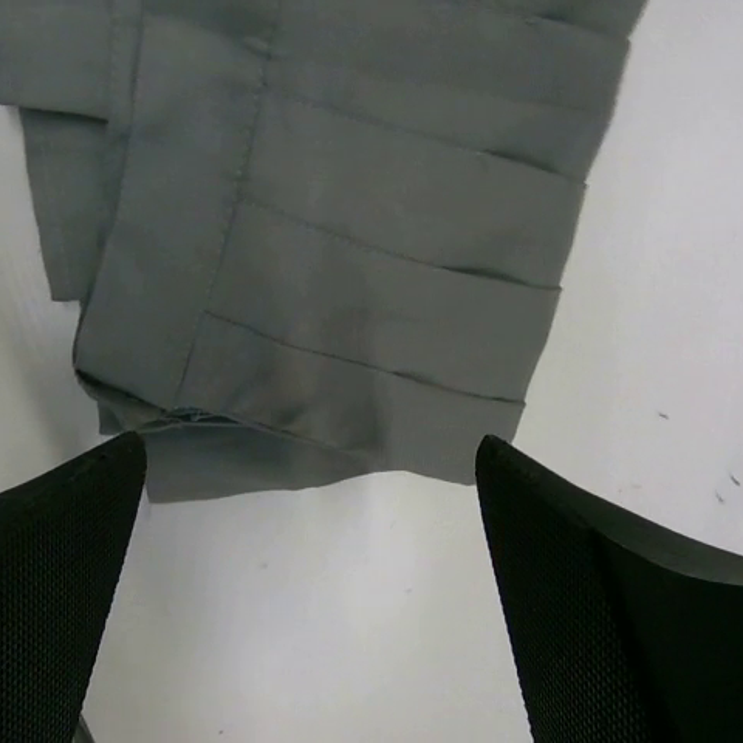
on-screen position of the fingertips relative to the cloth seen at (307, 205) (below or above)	below
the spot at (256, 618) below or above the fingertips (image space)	below
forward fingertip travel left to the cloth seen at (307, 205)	110 mm
